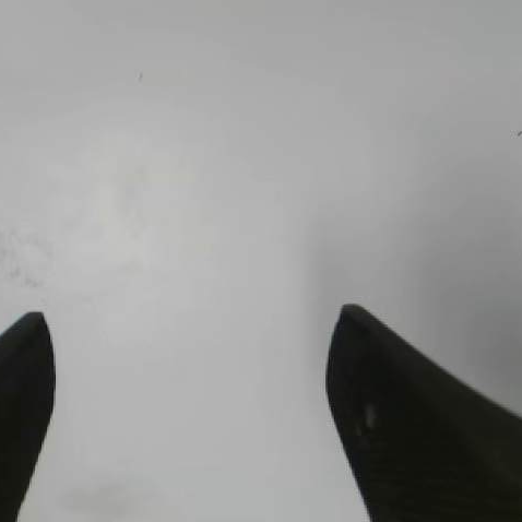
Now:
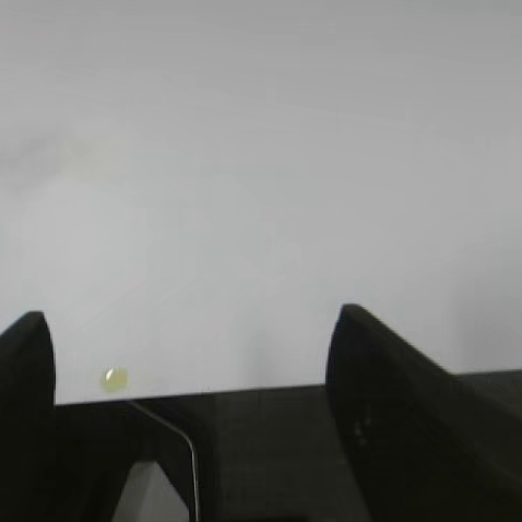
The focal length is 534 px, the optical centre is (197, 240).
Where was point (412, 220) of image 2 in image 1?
out of view
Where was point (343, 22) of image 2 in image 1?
hidden
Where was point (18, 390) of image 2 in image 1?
on the gripper
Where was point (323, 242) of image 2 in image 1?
out of view
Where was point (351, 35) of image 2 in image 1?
hidden
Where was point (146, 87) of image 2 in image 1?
[195, 451]
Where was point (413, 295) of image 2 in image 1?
out of view
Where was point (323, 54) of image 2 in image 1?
hidden
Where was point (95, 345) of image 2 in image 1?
out of view
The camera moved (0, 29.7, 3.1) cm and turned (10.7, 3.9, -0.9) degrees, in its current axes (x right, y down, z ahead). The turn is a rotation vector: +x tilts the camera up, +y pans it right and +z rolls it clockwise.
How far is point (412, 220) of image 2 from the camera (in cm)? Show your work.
In image 1: out of view, so can't triangulate
Depth by eye ≈ 28.8 cm
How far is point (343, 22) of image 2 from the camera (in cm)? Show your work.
In image 1: hidden, so can't triangulate
Depth by eye ≈ 30.5 cm
